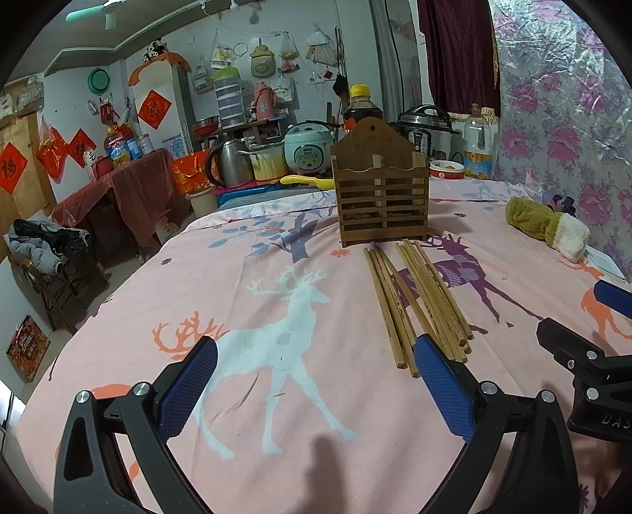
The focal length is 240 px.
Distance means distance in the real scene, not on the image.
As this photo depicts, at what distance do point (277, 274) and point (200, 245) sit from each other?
0.23 metres

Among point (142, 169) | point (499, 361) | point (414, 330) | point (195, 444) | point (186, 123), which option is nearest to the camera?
point (195, 444)

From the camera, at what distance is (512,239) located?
12.79 inches

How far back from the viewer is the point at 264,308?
262 millimetres

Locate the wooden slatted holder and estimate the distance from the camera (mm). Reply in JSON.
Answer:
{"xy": [381, 189], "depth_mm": 331}

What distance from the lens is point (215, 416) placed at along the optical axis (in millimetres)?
150

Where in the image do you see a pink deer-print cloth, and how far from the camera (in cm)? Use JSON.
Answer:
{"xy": [245, 300], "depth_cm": 27.7}

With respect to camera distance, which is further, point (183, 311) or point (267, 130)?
point (267, 130)

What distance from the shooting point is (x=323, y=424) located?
144 mm

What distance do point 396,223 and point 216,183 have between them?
911mm

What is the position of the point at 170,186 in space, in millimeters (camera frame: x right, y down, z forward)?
(-1259, -706, 1721)

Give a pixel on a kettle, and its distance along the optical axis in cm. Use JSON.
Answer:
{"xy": [233, 162], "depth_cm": 93.9}

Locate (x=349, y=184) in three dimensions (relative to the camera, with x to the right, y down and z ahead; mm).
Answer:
(47, -121, 331)

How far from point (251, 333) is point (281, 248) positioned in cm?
18.1

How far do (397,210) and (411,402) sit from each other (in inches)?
11.08

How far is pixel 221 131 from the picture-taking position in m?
1.78

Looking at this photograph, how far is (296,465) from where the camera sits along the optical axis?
0.387ft

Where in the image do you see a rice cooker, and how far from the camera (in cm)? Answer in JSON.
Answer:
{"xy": [310, 148], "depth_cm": 86.1}

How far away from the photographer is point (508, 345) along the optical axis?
166 millimetres

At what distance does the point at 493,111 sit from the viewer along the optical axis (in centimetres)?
50.2

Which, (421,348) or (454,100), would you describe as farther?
(454,100)

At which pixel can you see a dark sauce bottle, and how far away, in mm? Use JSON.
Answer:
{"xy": [362, 106], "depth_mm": 351}

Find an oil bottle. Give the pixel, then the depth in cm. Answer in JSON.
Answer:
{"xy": [478, 146], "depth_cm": 60.6}
